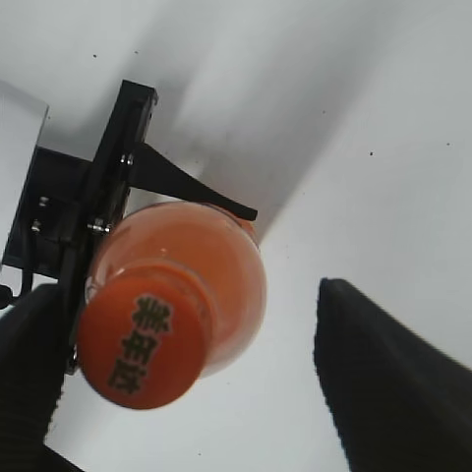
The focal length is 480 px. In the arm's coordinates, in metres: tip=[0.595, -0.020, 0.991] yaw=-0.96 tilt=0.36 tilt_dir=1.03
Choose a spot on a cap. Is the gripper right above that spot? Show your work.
Cap: at (144, 337)
Spot straight below the gripper: (192, 319)
Gap right in the picture ≈ -0.007 m
Gap up in the picture ≈ 0.002 m
Picture right, in the arm's axes = (cos(yaw), sin(yaw)) = (cos(-0.96), sin(-0.96)) = (0.574, -0.819)
Picture up, in the arm's axes = (-sin(yaw), cos(yaw)) = (0.819, 0.574)
Move = gap right · picture right + gap up · picture up = -0.007 · (0.574, -0.819) + 0.002 · (0.819, 0.574) = (-0.002, 0.007) m
Goal = tip + move = (0.595, -0.020) + (-0.002, 0.007) = (0.593, -0.013) m
Distance to move = √((-0.002)² + 0.007²) = 0.007 m
Lined up (within 0.02 m)? 0.007 < 0.02, so yes
